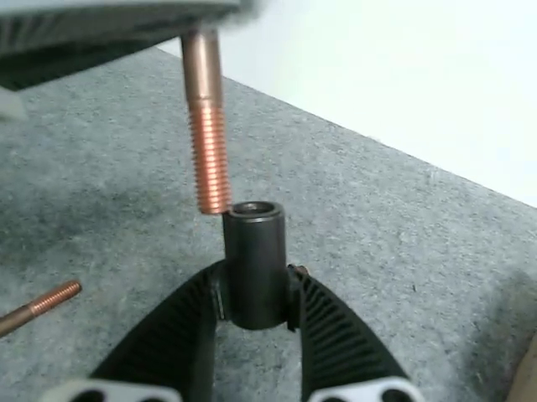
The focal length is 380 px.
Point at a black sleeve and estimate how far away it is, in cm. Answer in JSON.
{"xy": [252, 260], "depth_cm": 11.1}
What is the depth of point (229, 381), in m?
0.207
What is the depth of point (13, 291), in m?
0.232
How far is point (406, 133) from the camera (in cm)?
45.7
